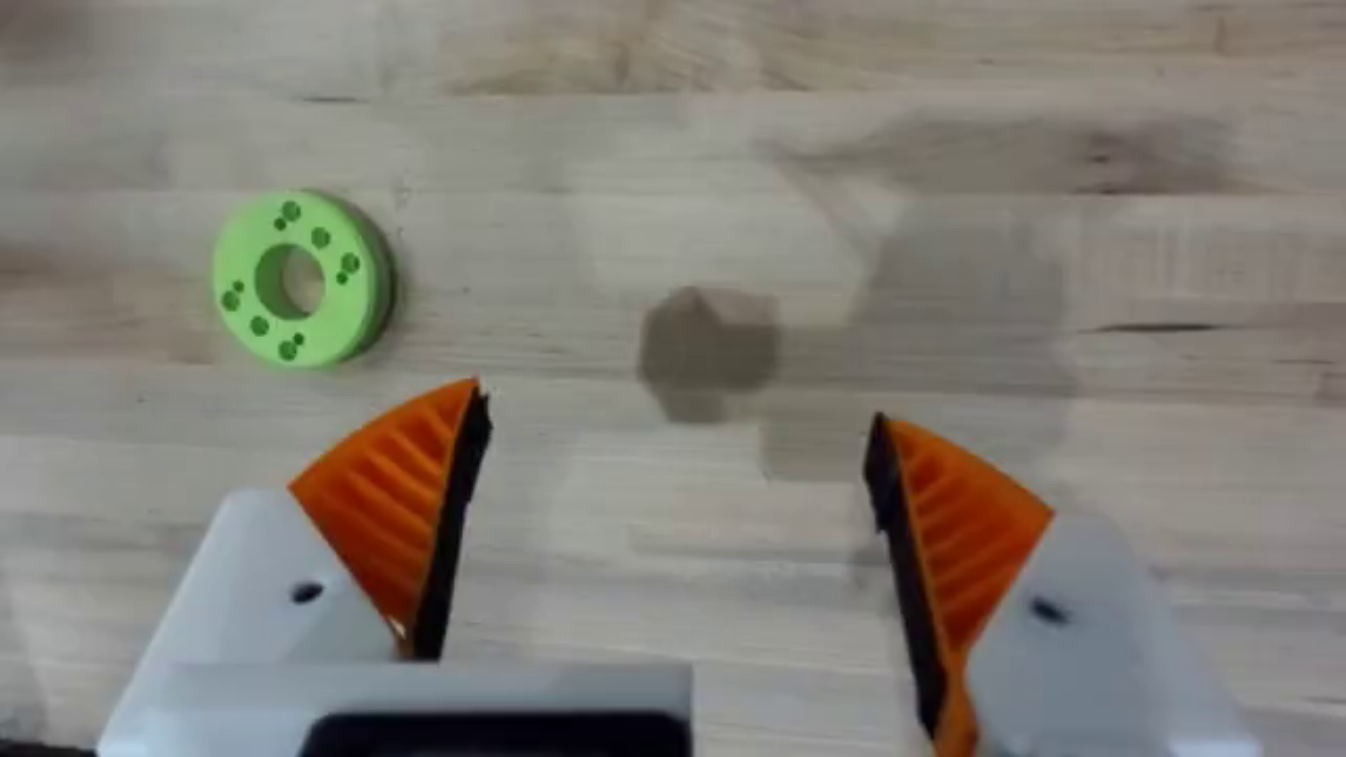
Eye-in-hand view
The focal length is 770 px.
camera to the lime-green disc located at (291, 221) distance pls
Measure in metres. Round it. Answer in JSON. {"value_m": 0.38}
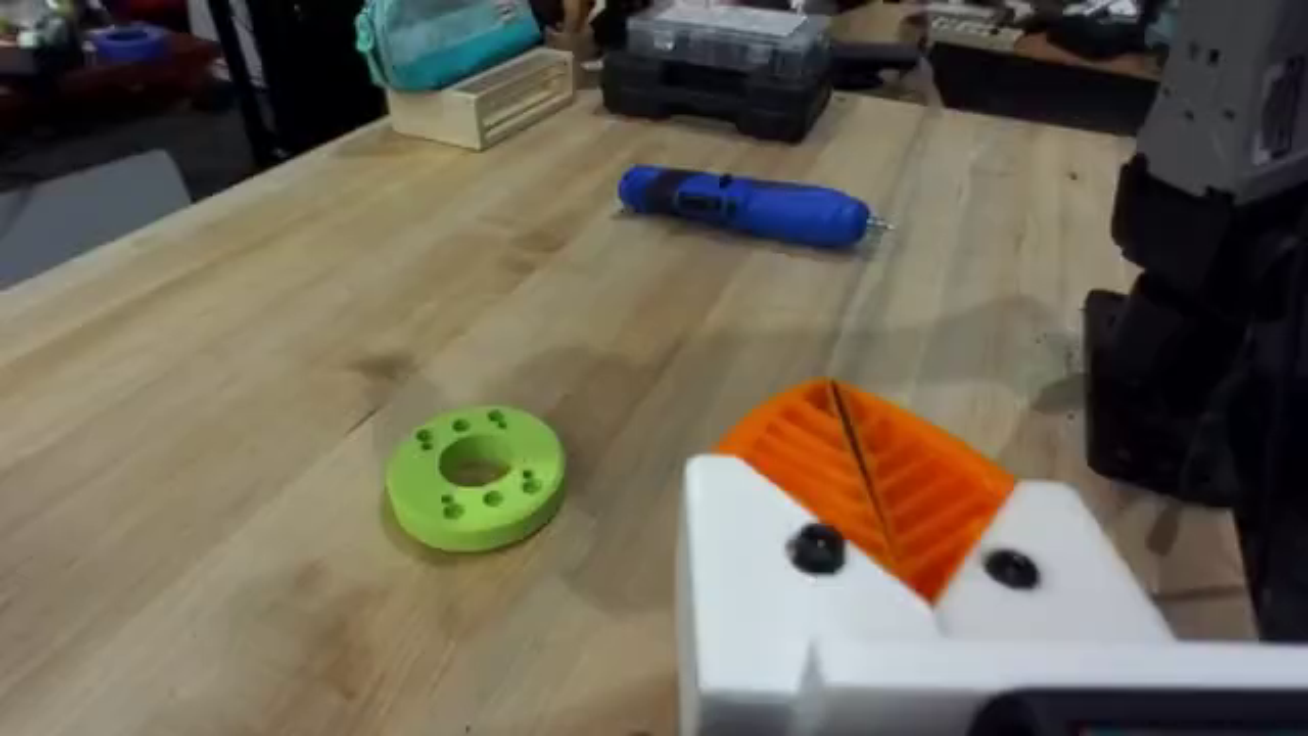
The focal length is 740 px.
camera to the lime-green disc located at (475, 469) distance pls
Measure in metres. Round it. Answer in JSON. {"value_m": 0.39}
